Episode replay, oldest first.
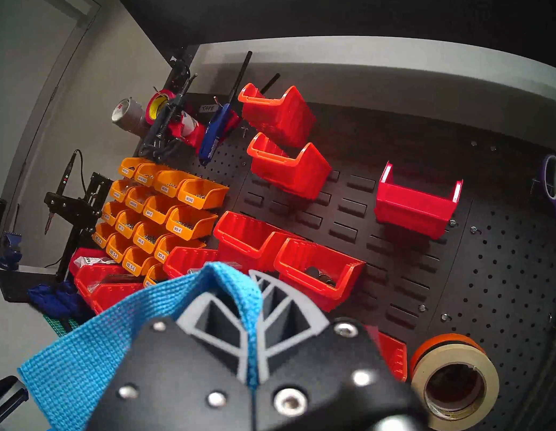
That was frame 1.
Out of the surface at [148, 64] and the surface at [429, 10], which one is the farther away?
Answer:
The surface at [148, 64]
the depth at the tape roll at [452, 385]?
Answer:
368 millimetres
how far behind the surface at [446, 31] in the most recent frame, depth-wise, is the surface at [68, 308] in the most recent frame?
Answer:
118 millimetres
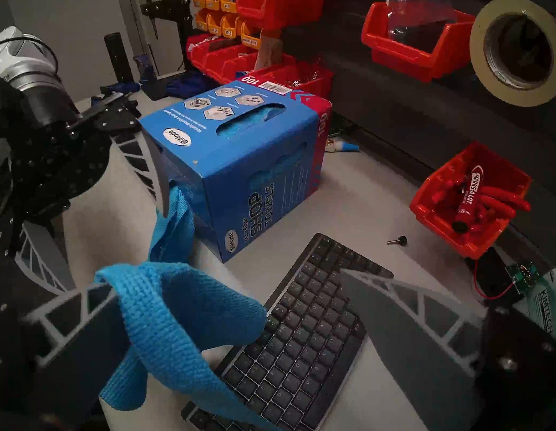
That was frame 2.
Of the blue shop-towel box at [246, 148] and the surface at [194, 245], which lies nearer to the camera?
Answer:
The blue shop-towel box at [246, 148]
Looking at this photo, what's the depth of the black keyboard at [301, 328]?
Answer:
322 millimetres
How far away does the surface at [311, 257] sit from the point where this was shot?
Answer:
390 millimetres
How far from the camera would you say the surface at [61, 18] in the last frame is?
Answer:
1416 millimetres
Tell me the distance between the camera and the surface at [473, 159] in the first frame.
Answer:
440 millimetres
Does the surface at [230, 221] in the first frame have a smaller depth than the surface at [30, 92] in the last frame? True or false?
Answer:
False
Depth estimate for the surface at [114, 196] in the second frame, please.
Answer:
496 millimetres
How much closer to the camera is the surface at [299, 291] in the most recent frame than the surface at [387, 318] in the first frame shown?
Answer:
96 millimetres
